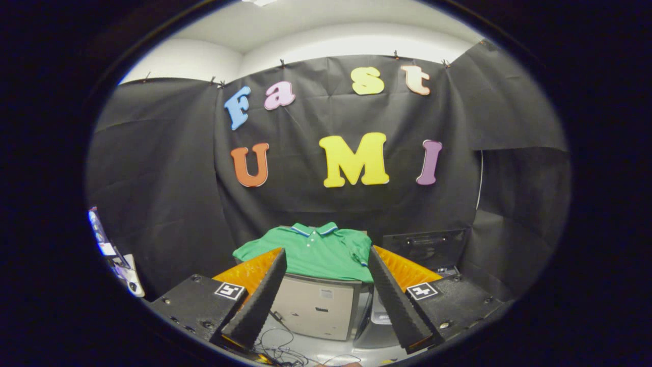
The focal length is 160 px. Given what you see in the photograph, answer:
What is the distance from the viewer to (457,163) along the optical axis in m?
0.753

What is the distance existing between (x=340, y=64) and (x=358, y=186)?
0.900m

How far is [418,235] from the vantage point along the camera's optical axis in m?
0.513

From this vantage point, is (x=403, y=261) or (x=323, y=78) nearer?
(x=403, y=261)

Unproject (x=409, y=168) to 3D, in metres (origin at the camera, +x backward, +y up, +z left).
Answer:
(-0.842, 0.114, -0.444)

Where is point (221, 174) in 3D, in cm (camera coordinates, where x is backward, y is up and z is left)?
(-100.8, 10.2, 79.8)

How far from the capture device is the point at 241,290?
0.196 ft

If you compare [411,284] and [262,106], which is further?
[262,106]

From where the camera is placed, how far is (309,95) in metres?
0.830

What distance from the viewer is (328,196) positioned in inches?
37.33

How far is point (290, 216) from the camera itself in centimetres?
102.7

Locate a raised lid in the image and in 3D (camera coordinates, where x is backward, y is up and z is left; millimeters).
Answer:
(425, 247), at (-507, -271, -363)

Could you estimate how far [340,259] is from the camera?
387mm

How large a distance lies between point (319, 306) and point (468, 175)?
1.039 m

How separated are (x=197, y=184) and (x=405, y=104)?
1.410 metres

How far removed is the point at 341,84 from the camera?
78.6cm

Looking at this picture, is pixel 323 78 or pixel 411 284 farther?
pixel 323 78

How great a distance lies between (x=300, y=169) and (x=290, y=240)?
0.532 metres

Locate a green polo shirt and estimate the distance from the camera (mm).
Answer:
(313, 250), 453 mm
